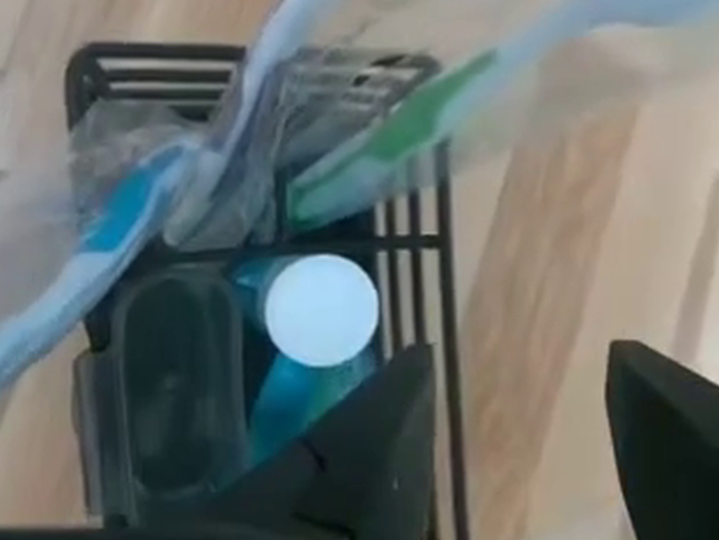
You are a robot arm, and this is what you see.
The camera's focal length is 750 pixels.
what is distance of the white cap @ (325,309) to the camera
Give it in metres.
about 0.146 m
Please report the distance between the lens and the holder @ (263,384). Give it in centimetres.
about 15.2 cm
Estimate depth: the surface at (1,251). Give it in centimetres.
about 23.5 cm
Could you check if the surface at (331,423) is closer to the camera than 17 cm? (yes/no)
yes
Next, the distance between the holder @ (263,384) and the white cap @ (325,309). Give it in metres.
about 0.020 m
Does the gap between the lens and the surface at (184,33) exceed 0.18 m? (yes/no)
yes
